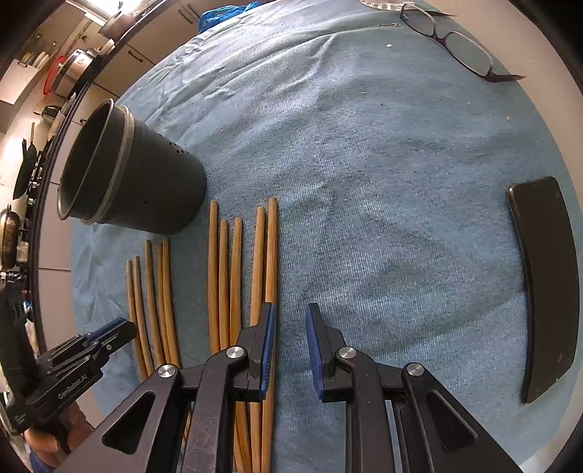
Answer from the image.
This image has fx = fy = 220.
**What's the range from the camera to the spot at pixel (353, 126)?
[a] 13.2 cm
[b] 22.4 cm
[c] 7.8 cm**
a

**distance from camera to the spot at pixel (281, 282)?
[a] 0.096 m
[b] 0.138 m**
b

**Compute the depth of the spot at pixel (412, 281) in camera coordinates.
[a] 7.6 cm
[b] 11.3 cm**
b

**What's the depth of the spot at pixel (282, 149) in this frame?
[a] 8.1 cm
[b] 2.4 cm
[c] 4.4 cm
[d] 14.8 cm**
d

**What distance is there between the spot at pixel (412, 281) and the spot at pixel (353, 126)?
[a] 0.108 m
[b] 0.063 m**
a

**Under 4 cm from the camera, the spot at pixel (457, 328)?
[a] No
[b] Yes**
a

